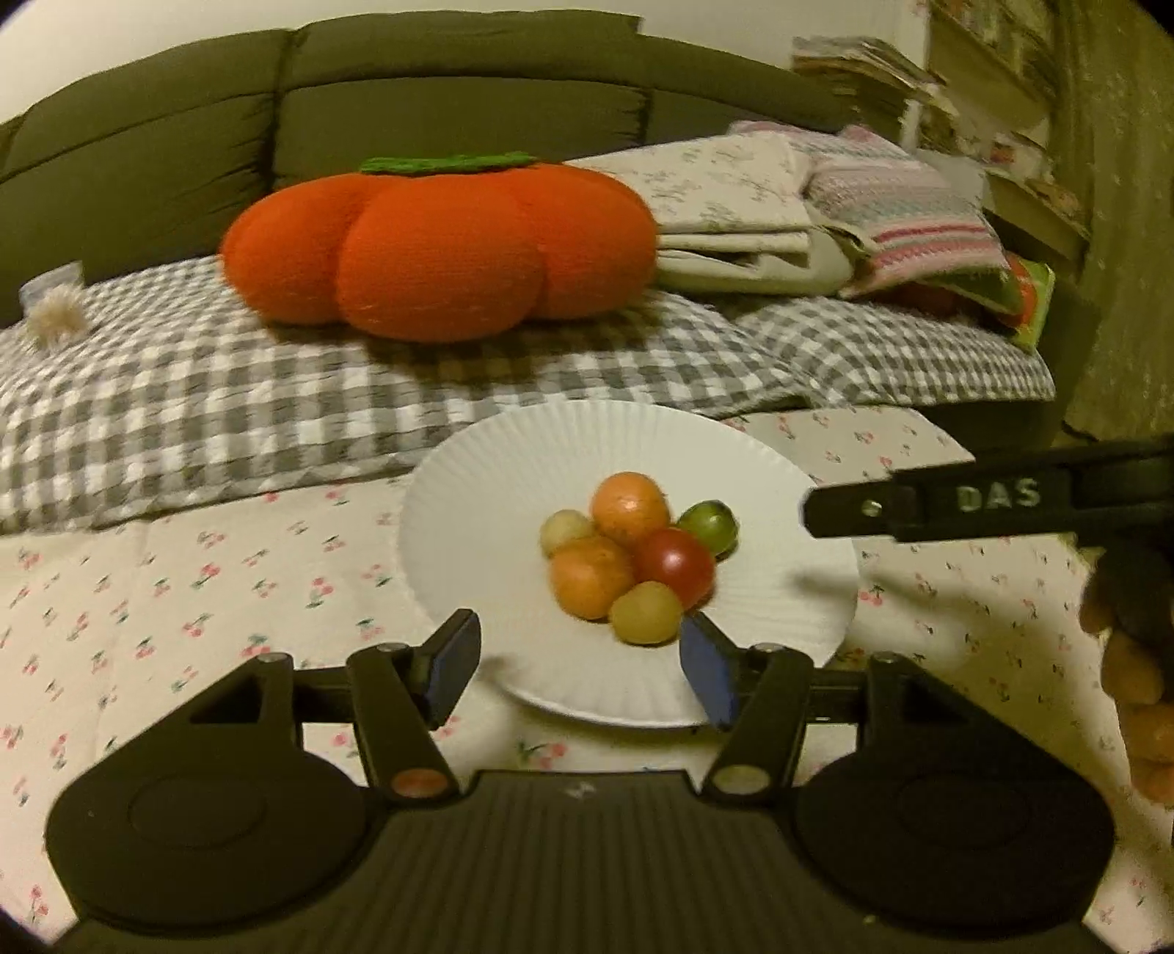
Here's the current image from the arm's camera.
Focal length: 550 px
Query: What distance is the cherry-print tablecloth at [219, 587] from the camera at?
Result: 0.230 m.
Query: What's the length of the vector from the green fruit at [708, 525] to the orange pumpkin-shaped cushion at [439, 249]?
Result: 0.211 m.
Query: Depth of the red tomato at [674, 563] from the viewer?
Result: 0.230 m.
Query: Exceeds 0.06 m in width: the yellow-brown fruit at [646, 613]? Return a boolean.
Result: False
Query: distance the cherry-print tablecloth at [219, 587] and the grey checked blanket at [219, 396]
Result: 0.123 m.
